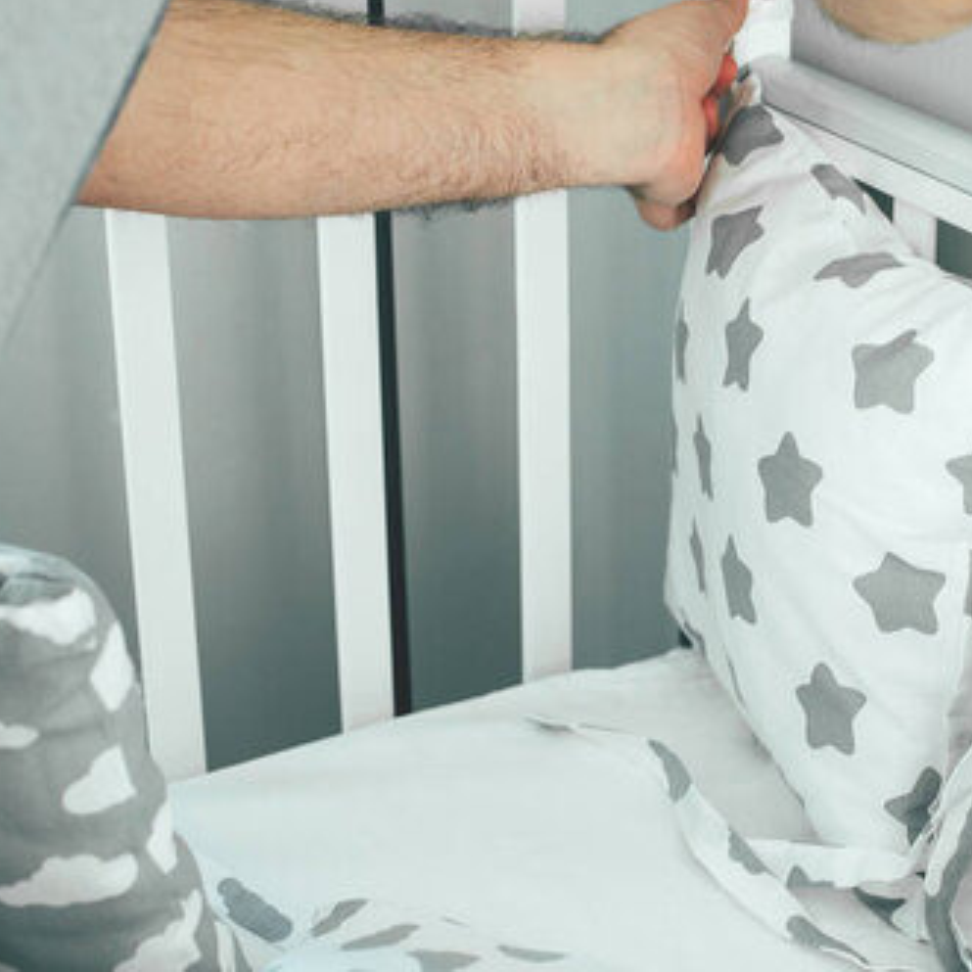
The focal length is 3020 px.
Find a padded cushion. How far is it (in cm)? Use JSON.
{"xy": [844, 480], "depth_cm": 129.1}
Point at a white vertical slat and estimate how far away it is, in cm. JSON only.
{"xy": [541, 389], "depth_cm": 146.5}
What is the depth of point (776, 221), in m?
1.359
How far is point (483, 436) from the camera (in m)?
1.650
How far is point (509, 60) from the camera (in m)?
1.340
